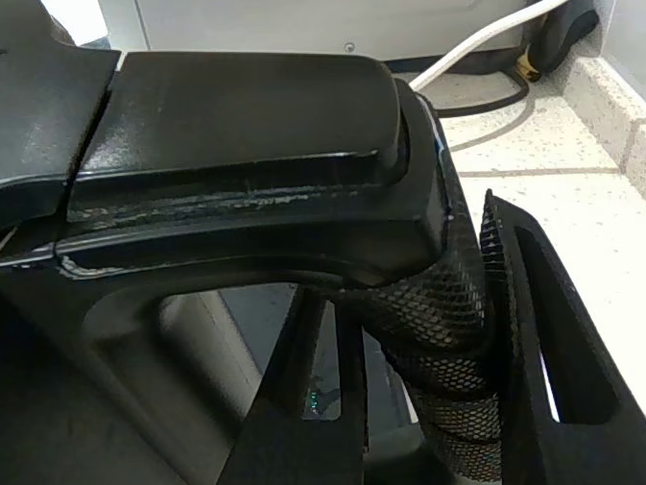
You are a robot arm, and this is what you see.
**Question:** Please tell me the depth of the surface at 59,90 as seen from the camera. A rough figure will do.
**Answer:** The depth is 9cm.

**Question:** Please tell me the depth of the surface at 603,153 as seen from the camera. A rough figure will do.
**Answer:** The depth is 46cm.

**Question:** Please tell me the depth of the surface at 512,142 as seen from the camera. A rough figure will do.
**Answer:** The depth is 48cm.

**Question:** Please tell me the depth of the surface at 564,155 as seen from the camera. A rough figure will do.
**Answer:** The depth is 46cm.

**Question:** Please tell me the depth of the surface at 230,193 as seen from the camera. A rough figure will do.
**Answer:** The depth is 8cm.

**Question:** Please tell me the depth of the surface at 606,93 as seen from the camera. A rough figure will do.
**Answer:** The depth is 45cm.

